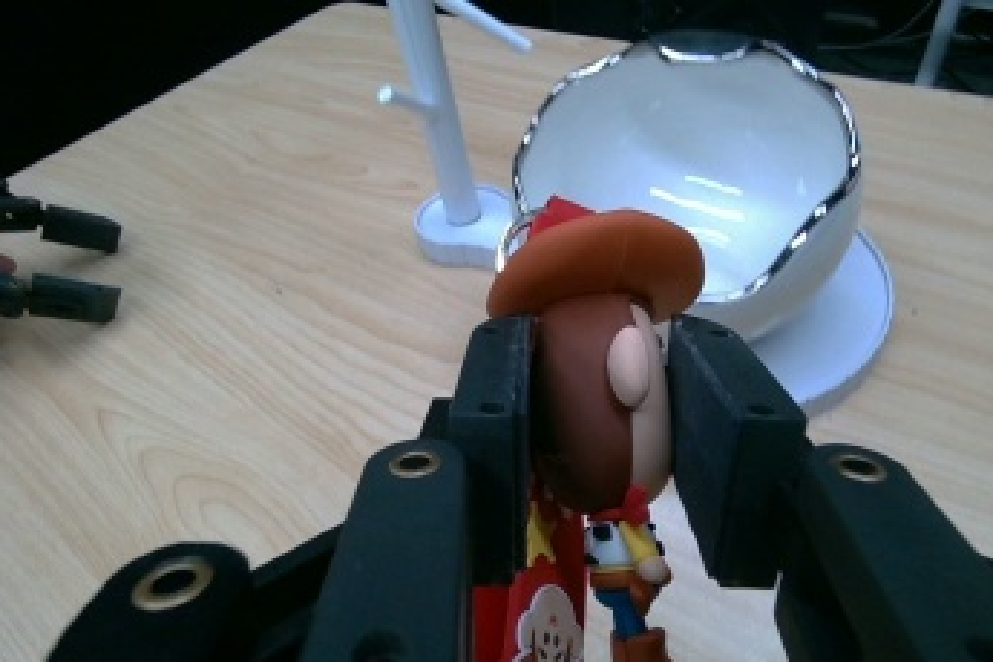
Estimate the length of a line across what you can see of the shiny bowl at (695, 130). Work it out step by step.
Real size ≈ 13.2 cm
Edge pixels: (564, 77), (846, 245)
Size in the image = √((846 − 564)² + (245 − 77)²) = 328 px
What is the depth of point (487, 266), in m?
0.349
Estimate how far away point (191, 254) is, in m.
0.398
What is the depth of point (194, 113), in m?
0.538
